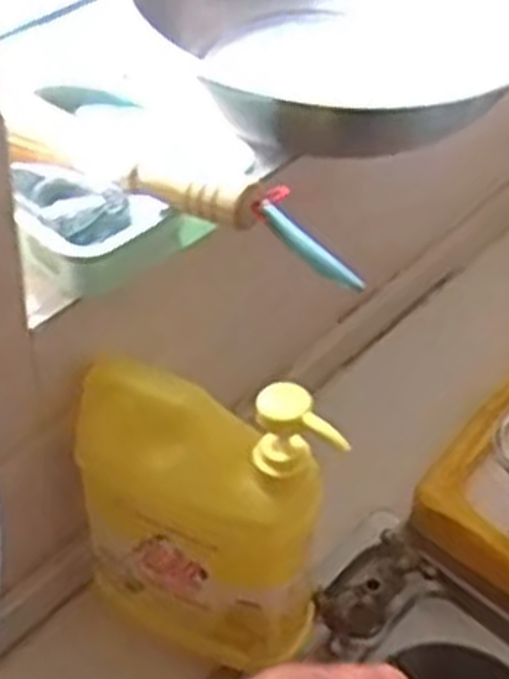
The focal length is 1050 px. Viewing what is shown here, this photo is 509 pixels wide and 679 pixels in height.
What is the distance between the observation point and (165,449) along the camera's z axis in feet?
1.99

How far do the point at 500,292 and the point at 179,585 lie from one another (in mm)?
580

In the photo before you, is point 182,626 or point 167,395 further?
point 182,626

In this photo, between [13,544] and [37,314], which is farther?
[13,544]

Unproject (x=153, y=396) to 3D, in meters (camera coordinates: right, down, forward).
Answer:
(-0.058, 0.033, 0.605)

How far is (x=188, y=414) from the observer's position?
59.7cm

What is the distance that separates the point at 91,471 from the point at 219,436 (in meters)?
0.10

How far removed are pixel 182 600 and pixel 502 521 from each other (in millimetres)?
277

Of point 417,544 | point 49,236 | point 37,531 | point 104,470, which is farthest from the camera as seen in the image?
point 417,544

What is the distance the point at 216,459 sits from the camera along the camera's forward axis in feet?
1.94

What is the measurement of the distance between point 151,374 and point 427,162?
57.6 centimetres

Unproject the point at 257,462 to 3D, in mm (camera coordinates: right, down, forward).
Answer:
(2, 69, 586)

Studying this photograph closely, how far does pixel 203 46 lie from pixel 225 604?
38.7cm

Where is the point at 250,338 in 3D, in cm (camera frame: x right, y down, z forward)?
(-0.4, -0.1, 89.8)

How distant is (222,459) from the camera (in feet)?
1.95

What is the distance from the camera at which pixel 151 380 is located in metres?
0.60

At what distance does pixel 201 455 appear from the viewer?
1.948ft

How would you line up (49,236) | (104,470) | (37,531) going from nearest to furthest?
(49,236) → (104,470) → (37,531)

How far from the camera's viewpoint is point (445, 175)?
3.592 ft

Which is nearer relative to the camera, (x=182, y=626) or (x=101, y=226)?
(x=101, y=226)

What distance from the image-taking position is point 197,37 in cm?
73.2

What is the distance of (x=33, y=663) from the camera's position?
37.73 inches
